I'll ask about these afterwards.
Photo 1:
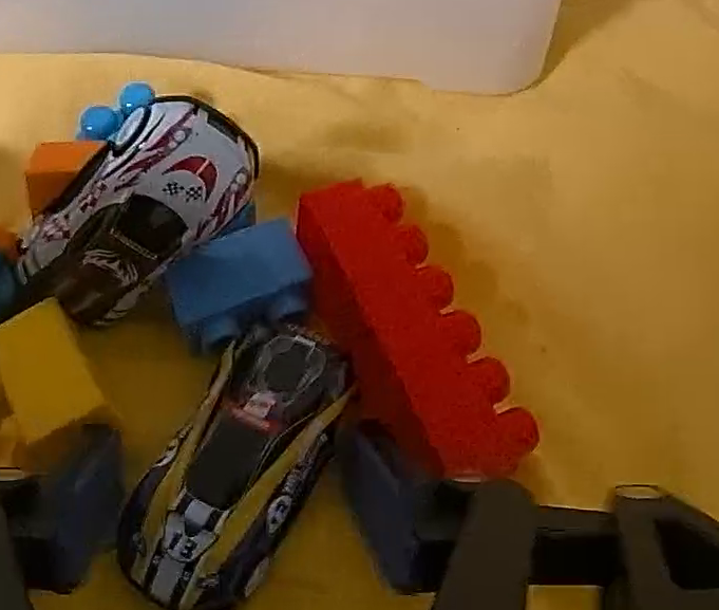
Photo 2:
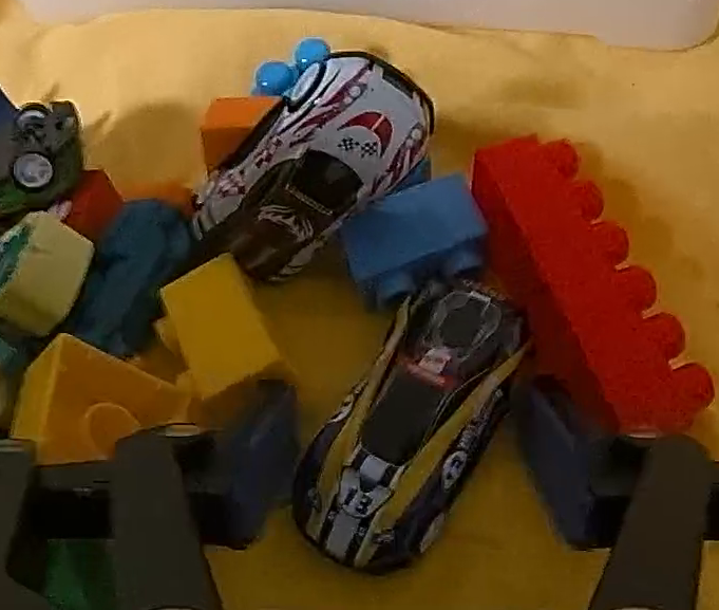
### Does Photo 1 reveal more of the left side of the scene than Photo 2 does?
No.

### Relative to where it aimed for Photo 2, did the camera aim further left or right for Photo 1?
Right.

